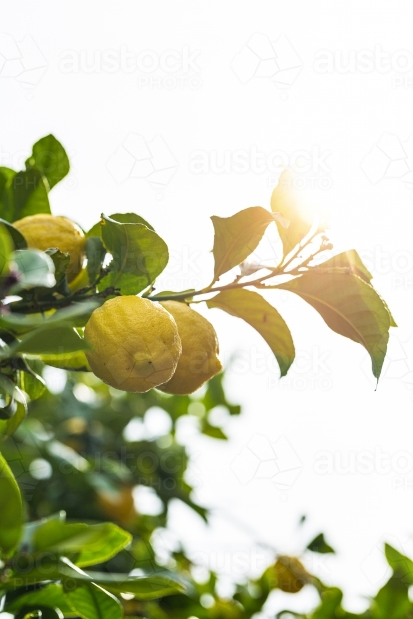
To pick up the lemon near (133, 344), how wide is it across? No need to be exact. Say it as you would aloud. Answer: Six centimetres.
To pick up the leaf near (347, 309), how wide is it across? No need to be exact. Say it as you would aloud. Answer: Four centimetres.
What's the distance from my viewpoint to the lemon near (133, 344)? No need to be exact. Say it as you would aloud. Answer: Fifty-nine centimetres.
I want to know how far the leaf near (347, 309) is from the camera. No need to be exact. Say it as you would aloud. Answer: Sixty-four centimetres.
